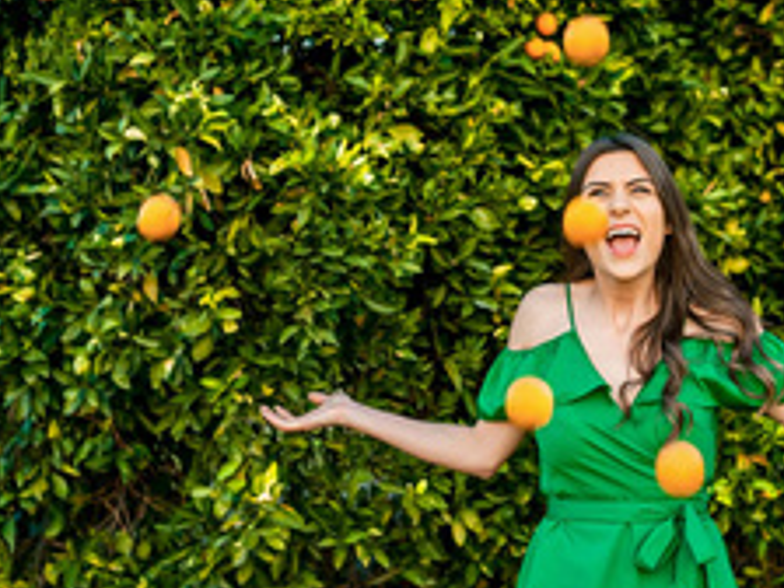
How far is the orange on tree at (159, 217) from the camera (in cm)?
263.3
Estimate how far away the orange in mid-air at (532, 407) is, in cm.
228.0
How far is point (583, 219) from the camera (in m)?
2.336
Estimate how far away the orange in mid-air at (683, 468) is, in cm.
218.5
